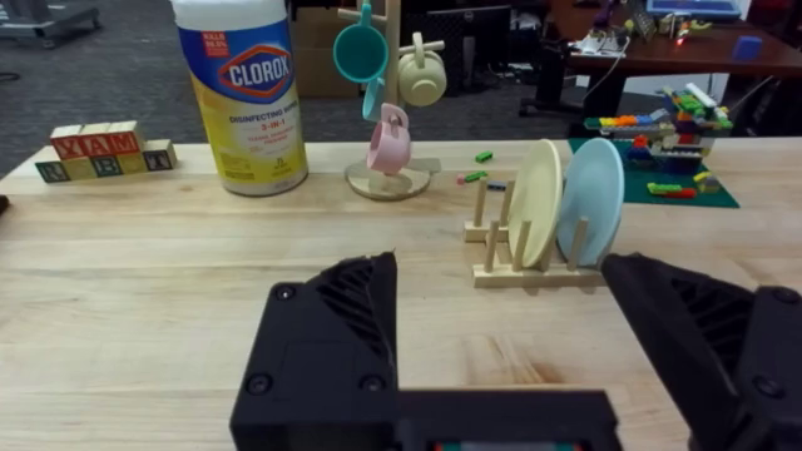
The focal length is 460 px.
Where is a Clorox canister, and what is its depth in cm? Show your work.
Pixel: (244, 93)
Edge pixels: (197, 101), (295, 88)
Size in the image = √((295 - 197)² + (101 - 88)²) = 99 px
Real size ≈ 10.3 cm
Distance = focal length × real size / size in the image = 460 × 10.3 / 99 = 47.9 cm
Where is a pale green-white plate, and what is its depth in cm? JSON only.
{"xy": [536, 204], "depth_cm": 39.8}
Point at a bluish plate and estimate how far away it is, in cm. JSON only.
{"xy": [589, 199], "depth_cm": 40.2}
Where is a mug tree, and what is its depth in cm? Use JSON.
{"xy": [394, 65], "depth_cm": 48.8}
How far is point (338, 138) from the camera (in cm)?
266.5
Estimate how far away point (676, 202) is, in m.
0.525
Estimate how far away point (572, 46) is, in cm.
136.8
